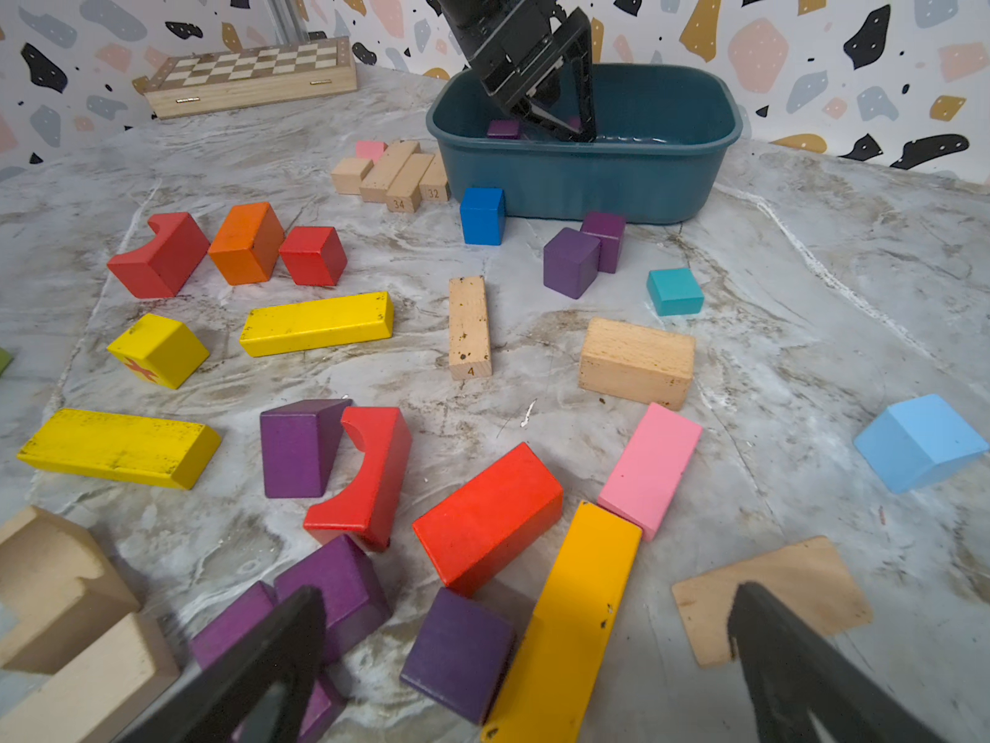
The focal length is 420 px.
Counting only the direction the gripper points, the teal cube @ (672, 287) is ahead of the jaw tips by 20.9 cm.
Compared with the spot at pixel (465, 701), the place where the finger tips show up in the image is higher.
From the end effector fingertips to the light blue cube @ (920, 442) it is 19.6 cm.
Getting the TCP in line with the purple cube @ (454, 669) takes 2.7 cm to the left and 6.0 cm down.
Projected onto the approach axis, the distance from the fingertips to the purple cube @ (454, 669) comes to 2.1 cm.
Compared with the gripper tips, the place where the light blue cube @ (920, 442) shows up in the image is higher.
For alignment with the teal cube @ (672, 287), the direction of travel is right.
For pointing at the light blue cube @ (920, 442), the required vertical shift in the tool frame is down.
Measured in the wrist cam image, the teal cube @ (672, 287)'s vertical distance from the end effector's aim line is 0.8 cm up.
